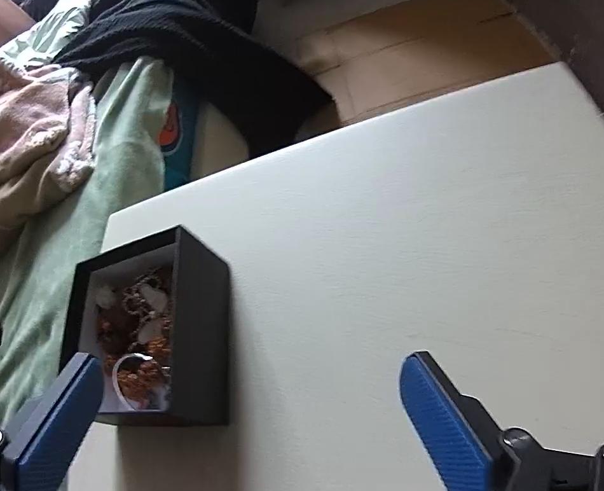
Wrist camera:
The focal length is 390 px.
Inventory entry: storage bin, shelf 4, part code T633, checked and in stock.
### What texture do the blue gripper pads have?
Ridged

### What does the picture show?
An open dark box of jewellery-like items sits on a white tabletop beside a bed with a green cover, with two blue gripper pads in the foreground.

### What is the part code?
T633

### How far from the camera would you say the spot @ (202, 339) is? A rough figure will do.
The depth is 9 inches.

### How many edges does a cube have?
Twelve edges

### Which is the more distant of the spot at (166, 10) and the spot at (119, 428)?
The spot at (166, 10) is the more distant one.

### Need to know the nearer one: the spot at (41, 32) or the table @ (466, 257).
Going with the table @ (466, 257).

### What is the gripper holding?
Nothing, it's empty

